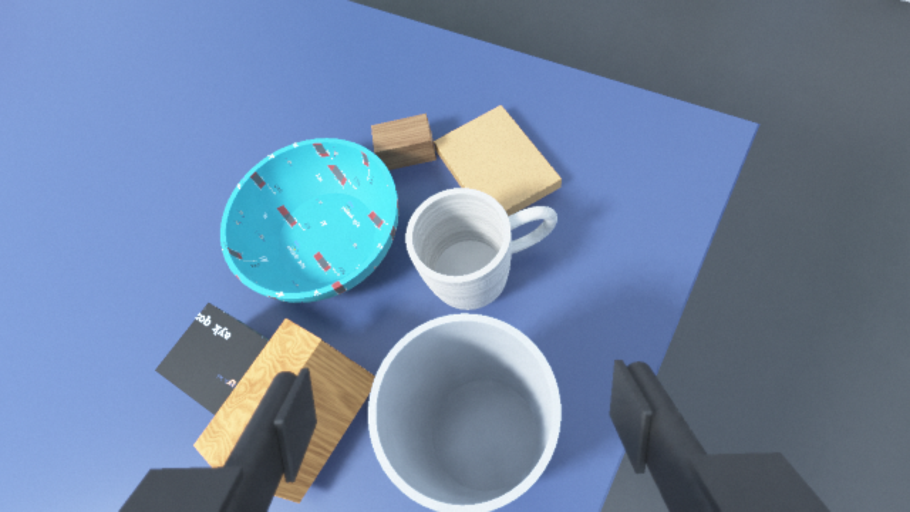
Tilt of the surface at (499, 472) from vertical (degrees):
90
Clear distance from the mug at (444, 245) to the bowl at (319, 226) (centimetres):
2
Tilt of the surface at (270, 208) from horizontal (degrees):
47
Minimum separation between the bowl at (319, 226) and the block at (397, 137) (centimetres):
1
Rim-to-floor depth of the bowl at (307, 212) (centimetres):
4
